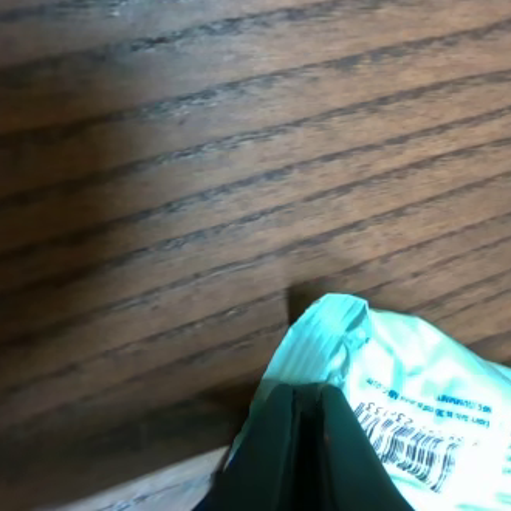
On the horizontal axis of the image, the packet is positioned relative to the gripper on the right.
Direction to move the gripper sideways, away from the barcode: left.
